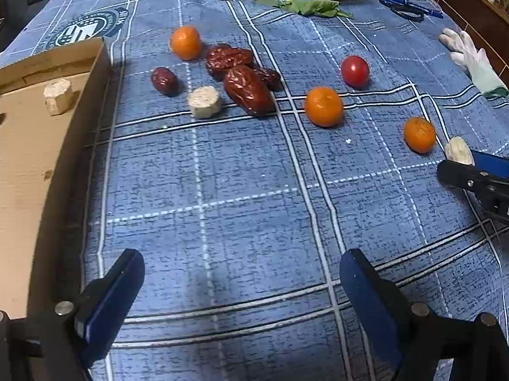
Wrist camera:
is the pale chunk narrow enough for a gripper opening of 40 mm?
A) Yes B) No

A

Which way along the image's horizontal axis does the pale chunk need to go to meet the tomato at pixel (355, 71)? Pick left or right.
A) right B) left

A

